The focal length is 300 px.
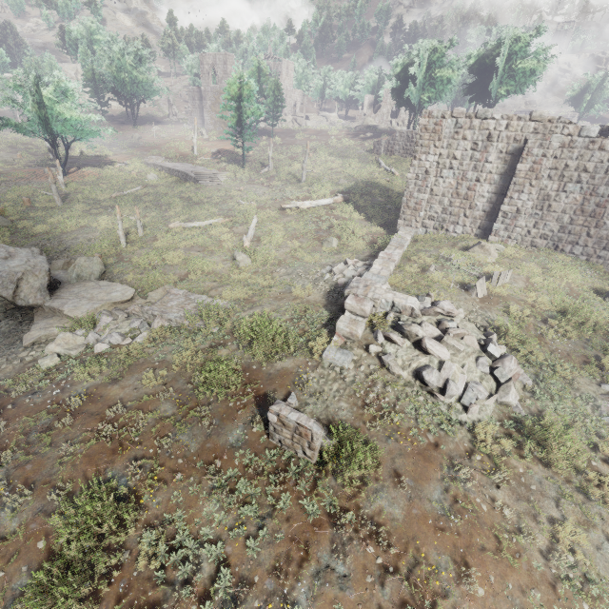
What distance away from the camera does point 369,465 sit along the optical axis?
7.21 meters

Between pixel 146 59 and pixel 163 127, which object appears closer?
pixel 146 59

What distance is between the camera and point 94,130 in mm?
33000

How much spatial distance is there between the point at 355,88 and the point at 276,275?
3103 inches

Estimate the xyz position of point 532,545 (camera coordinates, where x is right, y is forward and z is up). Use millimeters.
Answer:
(4830, 6453, -5112)

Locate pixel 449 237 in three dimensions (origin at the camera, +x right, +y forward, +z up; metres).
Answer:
(8.53, 17.91, 3.94)

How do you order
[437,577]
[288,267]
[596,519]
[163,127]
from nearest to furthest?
[437,577]
[596,519]
[288,267]
[163,127]

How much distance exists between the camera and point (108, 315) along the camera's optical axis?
39.5 feet

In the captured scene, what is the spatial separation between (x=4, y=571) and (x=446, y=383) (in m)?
10.3

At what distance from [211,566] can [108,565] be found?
77.1 inches

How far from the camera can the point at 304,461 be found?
7340 millimetres

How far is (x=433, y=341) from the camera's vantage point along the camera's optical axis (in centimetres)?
925

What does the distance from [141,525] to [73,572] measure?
116 cm

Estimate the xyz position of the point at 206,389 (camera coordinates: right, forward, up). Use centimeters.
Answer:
(-280, 873, -244)

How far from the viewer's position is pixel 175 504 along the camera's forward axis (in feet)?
21.5

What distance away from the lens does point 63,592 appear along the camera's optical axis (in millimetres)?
5242

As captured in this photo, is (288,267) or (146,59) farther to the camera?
(146,59)

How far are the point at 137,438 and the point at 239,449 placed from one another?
258 cm

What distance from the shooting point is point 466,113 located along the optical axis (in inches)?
596

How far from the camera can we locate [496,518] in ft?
22.1

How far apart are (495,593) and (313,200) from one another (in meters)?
22.8

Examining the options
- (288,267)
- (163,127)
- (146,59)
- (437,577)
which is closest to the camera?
(437,577)

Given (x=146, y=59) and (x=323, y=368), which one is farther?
(x=146, y=59)
